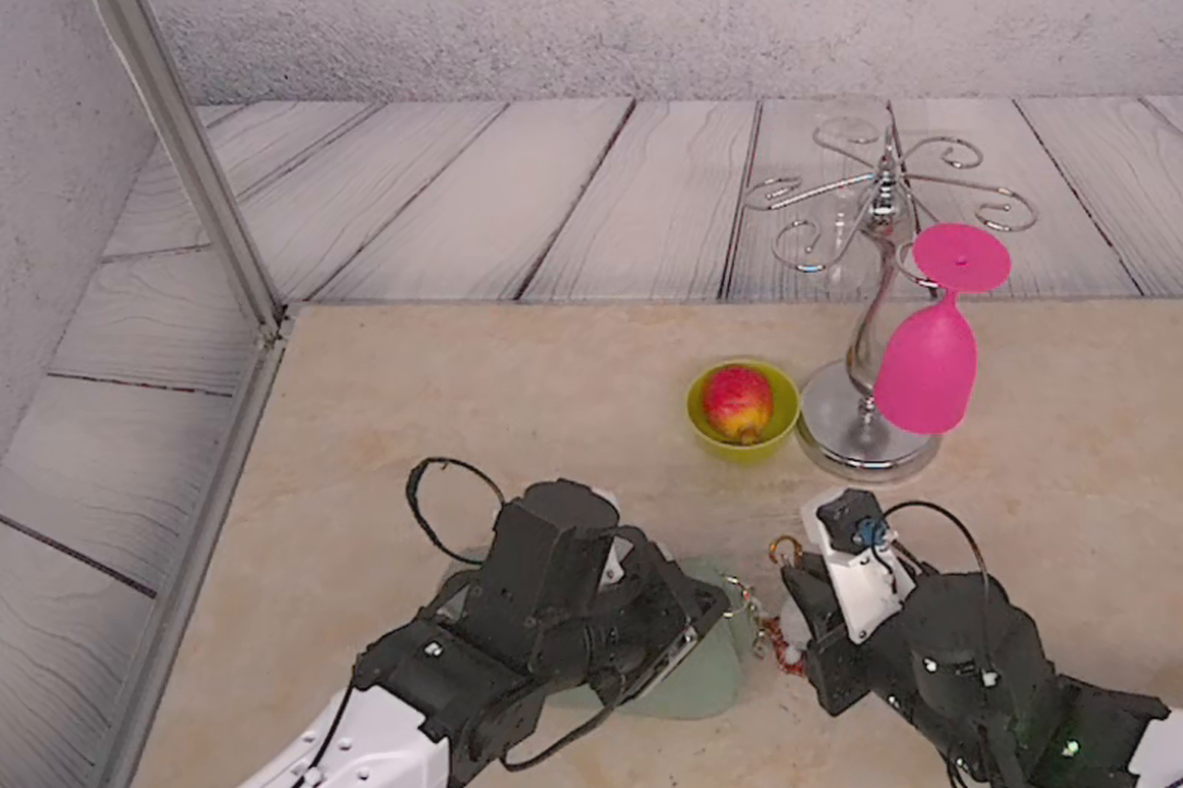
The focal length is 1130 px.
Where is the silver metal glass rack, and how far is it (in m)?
(882, 179), 0.906 m
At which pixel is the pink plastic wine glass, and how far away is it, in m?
(929, 360), 0.911 m
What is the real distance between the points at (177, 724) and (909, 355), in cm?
67.7
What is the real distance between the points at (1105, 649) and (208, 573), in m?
0.805
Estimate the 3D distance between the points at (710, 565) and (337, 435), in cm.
51.0
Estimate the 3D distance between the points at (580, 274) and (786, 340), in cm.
24.1
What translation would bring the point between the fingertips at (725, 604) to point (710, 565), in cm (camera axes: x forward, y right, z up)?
0.5, -1.1, 2.7
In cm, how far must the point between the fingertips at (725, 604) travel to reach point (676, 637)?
10.7
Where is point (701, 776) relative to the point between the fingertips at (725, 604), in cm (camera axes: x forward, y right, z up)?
9.3, -2.0, -15.5
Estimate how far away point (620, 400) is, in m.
1.153
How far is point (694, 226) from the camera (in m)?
1.193
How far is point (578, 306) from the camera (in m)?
1.261
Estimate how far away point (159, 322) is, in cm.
106.6
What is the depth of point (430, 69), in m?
1.056
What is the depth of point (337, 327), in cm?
124.1
